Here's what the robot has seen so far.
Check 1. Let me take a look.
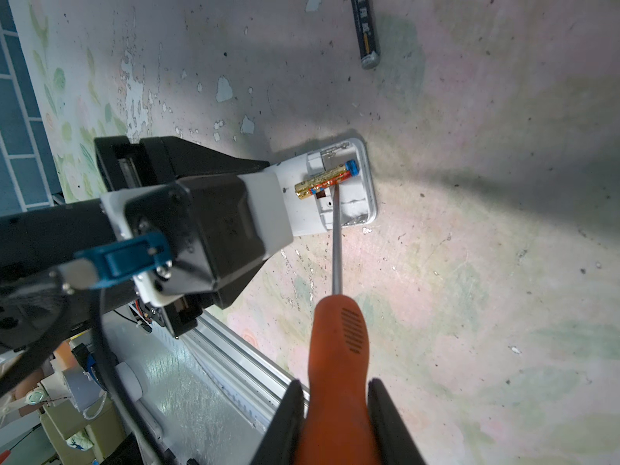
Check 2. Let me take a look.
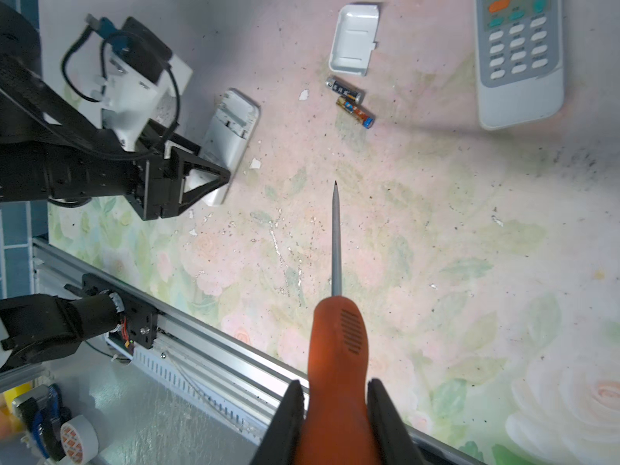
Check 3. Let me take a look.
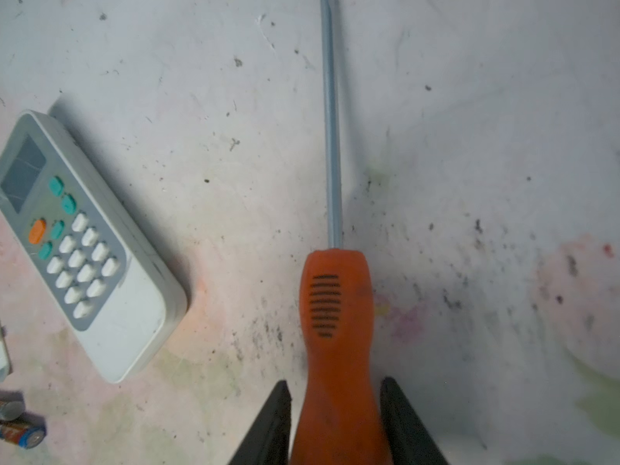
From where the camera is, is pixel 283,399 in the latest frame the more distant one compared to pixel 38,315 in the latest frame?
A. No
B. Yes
A.

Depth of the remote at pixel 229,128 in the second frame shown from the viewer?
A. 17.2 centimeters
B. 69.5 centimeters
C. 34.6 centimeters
C.

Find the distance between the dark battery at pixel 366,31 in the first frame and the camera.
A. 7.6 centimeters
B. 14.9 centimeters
B.

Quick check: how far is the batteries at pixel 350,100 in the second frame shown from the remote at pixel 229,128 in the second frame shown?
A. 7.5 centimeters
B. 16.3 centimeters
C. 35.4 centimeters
B.

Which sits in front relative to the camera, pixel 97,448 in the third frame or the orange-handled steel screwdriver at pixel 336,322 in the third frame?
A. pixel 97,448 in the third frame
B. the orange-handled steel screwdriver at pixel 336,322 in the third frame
B.

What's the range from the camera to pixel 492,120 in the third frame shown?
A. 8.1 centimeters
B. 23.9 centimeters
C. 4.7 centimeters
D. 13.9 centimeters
A.

